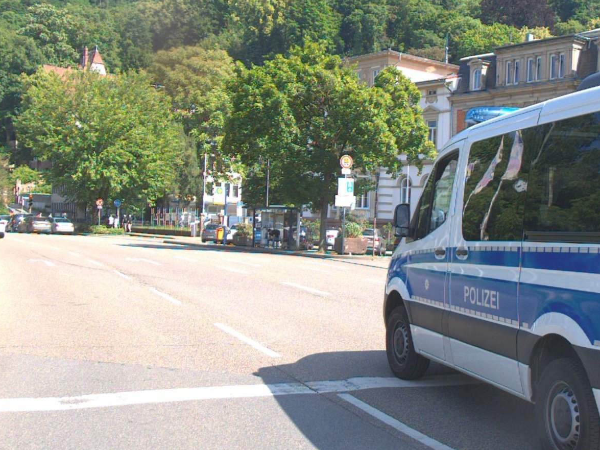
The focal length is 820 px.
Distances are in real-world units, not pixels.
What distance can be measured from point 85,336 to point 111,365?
215 centimetres

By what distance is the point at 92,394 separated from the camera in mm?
7352

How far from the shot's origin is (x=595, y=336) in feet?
15.5

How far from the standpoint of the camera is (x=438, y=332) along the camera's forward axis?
7.18 meters

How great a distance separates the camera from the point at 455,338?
6.80 metres

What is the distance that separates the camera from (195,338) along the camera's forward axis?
1069 centimetres

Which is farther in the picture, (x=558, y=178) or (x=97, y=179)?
(x=97, y=179)

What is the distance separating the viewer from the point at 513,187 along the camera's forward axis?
5.74 meters

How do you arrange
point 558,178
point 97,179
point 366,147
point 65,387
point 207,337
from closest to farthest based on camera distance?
point 558,178 → point 65,387 → point 207,337 → point 366,147 → point 97,179

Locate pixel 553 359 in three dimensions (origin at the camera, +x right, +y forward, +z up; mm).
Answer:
(1653, 5345, -836)

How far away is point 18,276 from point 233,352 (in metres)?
13.4

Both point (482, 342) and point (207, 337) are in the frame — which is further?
point (207, 337)

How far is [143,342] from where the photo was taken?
1021 centimetres

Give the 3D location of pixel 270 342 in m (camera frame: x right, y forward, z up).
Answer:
(-0.38, 10.43, -1.42)

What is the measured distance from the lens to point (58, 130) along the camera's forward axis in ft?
236

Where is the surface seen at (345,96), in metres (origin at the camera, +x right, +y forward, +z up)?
(2.11, 38.27, 5.72)

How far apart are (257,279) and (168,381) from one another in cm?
1321

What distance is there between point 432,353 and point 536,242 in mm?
2287

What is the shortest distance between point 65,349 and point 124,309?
13.3 feet

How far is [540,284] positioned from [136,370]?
467 centimetres

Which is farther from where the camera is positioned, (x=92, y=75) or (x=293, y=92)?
(x=92, y=75)

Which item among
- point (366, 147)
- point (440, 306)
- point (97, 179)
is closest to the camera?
point (440, 306)

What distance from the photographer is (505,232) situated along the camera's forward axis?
5.93m
